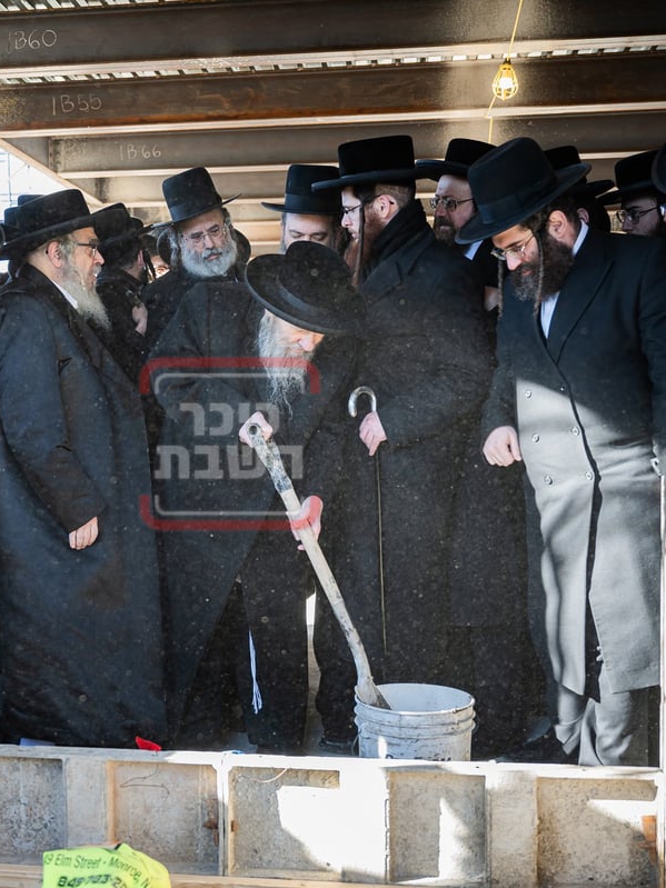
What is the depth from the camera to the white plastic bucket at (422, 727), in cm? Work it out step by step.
Opposite edges: (354, 718), (475, 724)
Physical size across the view ~ 38.8 cm
Apparent size = sqrt((475 - 354)**2 + (724 - 718)**2) = 121 px
Focal length ~ 1130 px
Depth = focal length * physical size / apparent size = 1130 * 38.8 / 121 = 362.3 cm
